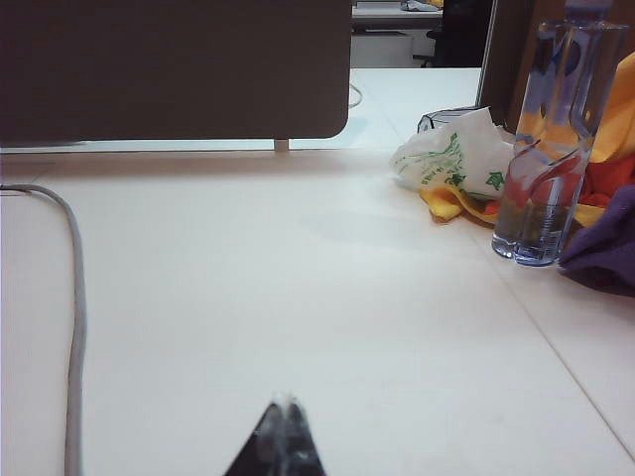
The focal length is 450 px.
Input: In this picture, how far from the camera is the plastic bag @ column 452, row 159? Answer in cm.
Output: 51.1 cm.
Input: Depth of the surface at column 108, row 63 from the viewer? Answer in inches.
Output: 23.9 in.
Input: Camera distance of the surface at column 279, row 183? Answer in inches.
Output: 23.4 in.
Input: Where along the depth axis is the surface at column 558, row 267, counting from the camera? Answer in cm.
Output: 43.0 cm.
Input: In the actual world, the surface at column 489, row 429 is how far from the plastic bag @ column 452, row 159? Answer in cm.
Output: 31.8 cm.
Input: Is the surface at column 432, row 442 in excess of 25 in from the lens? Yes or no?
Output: No.
